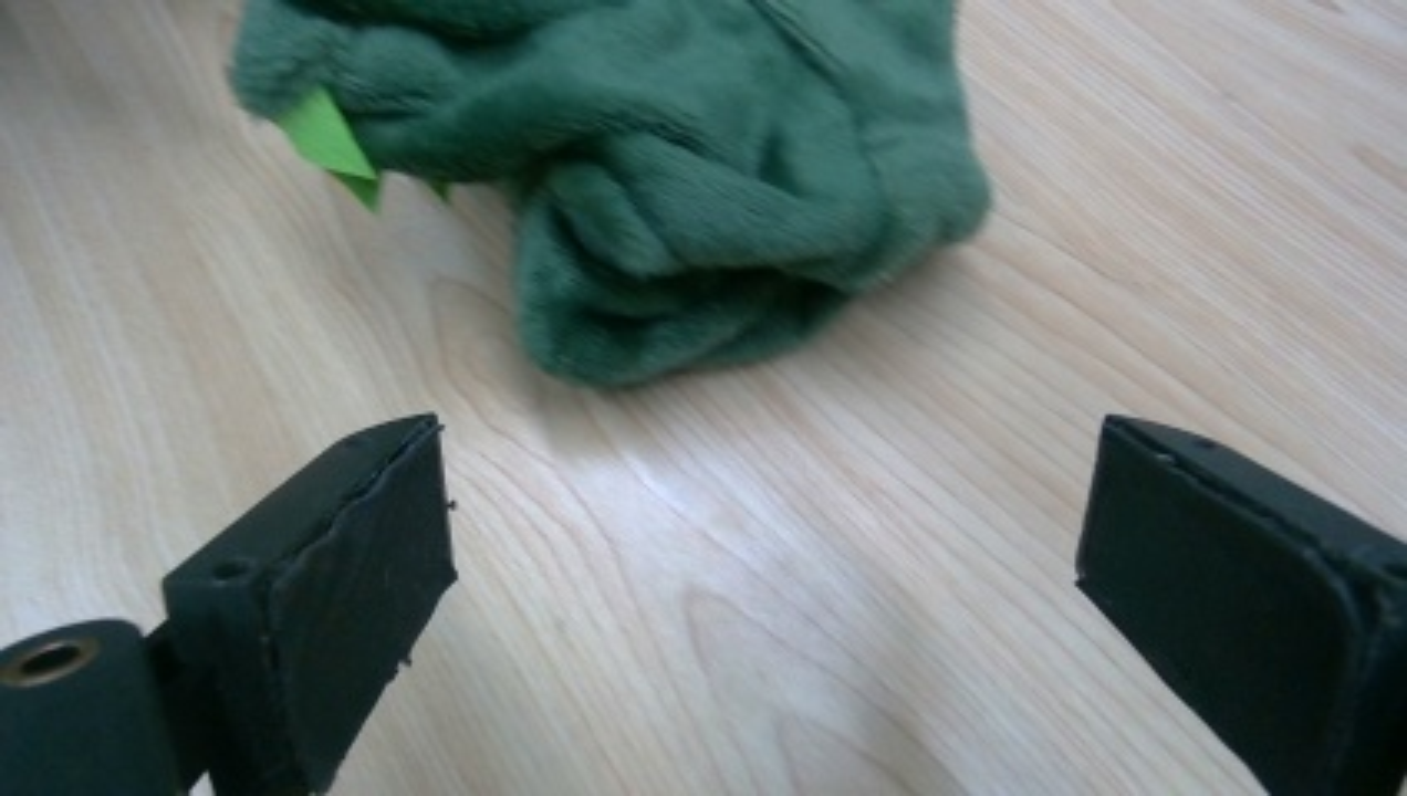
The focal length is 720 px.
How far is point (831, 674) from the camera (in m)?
0.136
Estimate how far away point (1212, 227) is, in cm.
18.8
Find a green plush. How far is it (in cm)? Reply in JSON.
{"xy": [721, 140], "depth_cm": 12.8}
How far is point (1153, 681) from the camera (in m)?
0.136
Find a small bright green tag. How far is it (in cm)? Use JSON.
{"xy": [313, 124], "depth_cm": 12.7}
